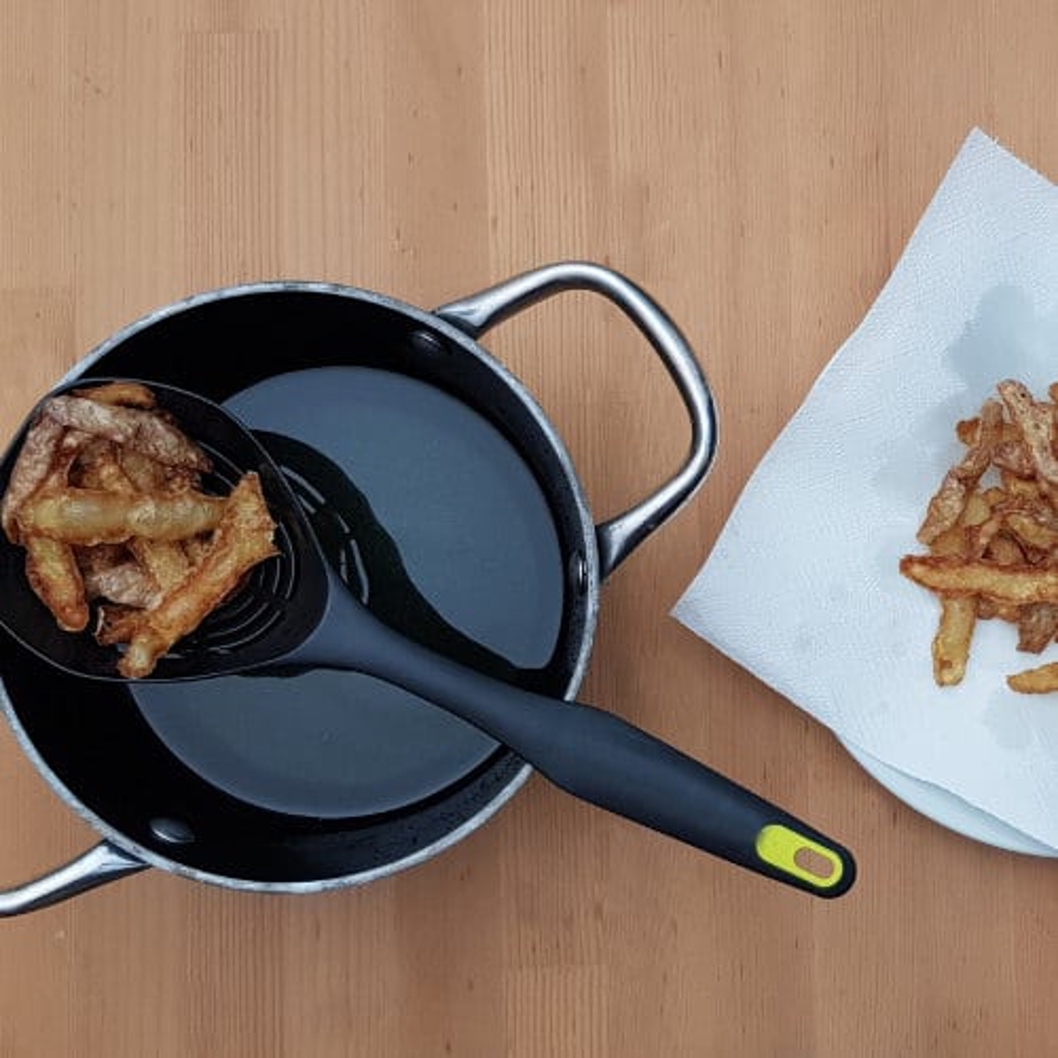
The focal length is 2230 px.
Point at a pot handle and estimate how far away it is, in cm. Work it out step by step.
Location: (657, 337)
Opposite edges: (538, 269), (686, 498)
Apparent size = √((686 - 538)² + (498 - 269)²) = 273 px
Real size ≈ 9.0 cm
Depth = focal length · real size / apparent size = 2230 · 9.0 / 273 = 73.5 cm
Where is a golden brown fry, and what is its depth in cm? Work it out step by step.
Location: (117, 515)
Opposite edges: (20, 517), (221, 513)
Apparent size = √((221 - 20)² + (517 - 513)²) = 201 px
Real size ≈ 6.5 cm
Depth = focal length · real size / apparent size = 2230 · 6.5 / 201 = 72.1 cm
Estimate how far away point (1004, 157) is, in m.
0.833
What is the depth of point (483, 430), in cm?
79.5
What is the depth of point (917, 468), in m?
0.838
